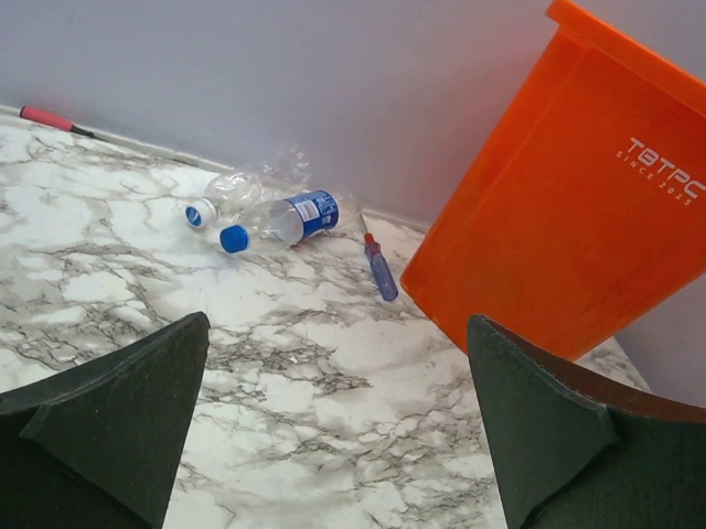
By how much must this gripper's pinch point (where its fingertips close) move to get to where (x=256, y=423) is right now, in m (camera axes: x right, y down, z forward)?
(-0.083, 0.120, 0.239)

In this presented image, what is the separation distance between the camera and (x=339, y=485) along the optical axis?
0.381 metres

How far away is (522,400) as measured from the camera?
0.100 metres

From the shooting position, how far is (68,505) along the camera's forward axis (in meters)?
0.078

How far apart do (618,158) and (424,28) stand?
309 mm

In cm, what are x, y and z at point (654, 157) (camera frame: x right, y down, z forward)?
(26.8, -10.2, 38.4)

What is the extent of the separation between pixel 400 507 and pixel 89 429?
0.372 m

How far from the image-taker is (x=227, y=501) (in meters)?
0.334

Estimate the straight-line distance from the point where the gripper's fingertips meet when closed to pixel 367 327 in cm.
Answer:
39.2

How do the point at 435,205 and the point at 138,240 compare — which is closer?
the point at 138,240

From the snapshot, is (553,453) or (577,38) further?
(577,38)

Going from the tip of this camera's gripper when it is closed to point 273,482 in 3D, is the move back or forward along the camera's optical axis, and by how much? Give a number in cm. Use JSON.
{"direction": "forward", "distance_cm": 21.0}

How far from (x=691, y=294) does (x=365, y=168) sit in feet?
1.978

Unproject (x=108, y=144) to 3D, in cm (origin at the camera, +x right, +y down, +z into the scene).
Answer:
(-32.7, -16.5, 56.4)

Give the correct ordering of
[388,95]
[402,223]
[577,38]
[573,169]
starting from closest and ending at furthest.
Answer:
[577,38] → [573,169] → [388,95] → [402,223]

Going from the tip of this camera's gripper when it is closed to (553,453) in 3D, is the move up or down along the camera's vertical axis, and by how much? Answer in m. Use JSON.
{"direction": "down", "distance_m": 0.018}

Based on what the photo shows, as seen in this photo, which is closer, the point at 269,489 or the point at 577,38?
the point at 269,489

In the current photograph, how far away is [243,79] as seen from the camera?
1.878 ft

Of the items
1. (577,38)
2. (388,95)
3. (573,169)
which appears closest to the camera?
(577,38)

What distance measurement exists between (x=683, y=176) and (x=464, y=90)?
0.339 meters

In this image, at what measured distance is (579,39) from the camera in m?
0.392

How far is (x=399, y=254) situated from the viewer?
0.686 metres

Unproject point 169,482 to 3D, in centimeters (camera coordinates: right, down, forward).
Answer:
(-5.2, 5.9, 11.9)

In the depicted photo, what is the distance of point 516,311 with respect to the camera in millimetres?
519

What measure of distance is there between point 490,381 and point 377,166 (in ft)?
2.001

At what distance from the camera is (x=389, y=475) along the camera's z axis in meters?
0.409

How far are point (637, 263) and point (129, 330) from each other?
0.490m
